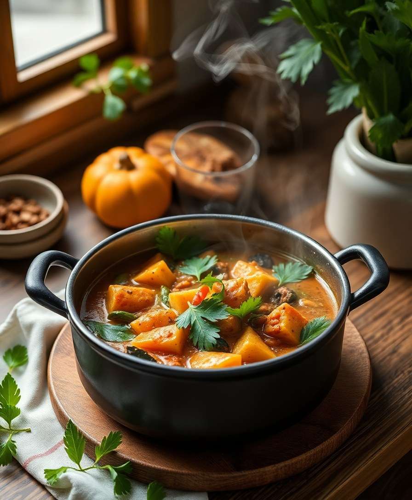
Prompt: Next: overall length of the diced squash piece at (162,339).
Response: Approximately 4.8 cm.

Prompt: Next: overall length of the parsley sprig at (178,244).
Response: Approximately 4.5 cm.

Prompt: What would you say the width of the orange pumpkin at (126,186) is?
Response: Approximately 9.8 cm.

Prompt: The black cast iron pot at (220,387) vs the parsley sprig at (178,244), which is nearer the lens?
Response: The black cast iron pot.

